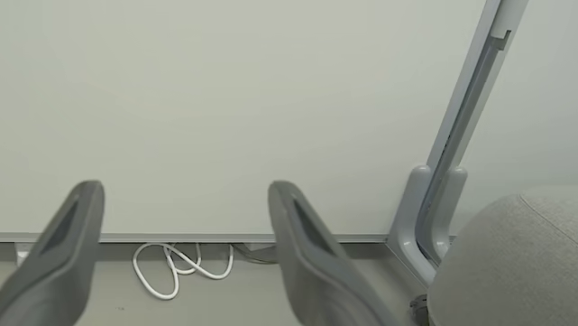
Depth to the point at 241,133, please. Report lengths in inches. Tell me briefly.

Along the camera's viewing axis, the point at 241,133 is 29.7 in out.

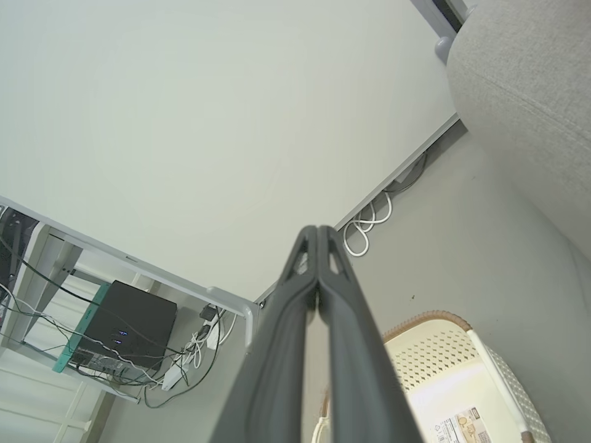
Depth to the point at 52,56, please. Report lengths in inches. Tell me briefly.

Along the camera's viewing axis, the point at 52,56 is 23.7 in out.

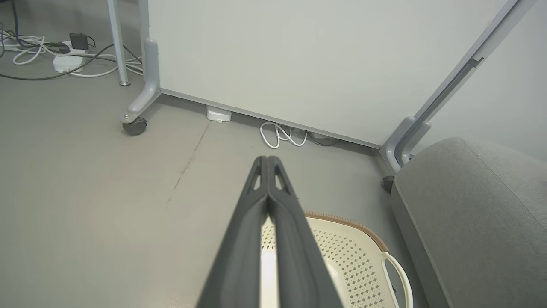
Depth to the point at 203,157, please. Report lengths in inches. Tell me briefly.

Along the camera's viewing axis, the point at 203,157 is 26.3 in out.

